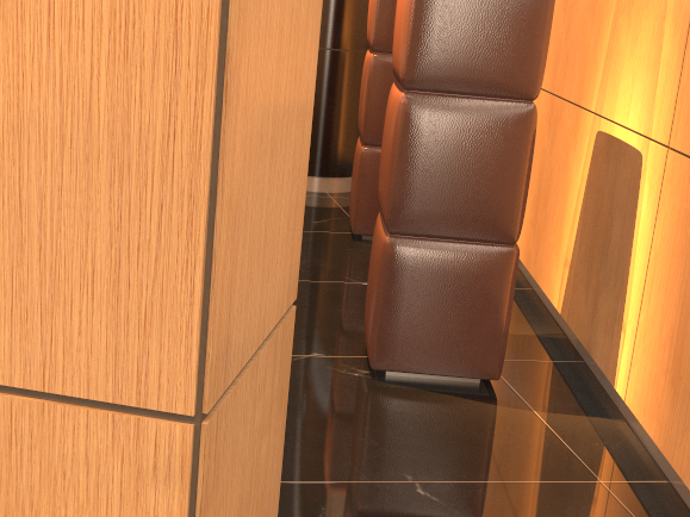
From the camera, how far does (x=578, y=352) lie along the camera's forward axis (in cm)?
424

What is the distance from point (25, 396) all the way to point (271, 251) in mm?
300

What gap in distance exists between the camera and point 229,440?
104 cm

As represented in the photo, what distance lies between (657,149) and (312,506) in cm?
156

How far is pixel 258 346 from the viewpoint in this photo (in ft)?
3.68

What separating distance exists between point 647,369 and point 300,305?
1659 millimetres

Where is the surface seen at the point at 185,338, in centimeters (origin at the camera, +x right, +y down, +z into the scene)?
(-14, 7, 92)

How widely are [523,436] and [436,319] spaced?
20.3 inches

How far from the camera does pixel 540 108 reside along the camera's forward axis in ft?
16.6

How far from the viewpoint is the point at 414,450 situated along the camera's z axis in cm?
317

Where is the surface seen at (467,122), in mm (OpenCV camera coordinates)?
(401, -447, 3480)

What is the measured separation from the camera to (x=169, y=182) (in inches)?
34.9

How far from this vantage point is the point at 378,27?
5.44 metres

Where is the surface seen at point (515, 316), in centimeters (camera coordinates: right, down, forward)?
(74, 25, 464)

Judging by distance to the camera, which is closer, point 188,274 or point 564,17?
point 188,274

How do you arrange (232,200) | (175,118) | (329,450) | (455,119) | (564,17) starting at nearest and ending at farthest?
1. (175,118)
2. (232,200)
3. (329,450)
4. (455,119)
5. (564,17)

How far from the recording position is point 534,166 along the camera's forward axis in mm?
5078

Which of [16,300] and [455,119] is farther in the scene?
[455,119]

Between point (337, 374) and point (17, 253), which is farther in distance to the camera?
point (337, 374)

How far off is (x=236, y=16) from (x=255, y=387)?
0.44 metres

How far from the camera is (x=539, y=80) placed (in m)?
3.46

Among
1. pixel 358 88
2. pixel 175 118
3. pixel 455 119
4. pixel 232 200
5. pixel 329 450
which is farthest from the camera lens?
pixel 358 88

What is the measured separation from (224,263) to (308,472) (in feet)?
6.92
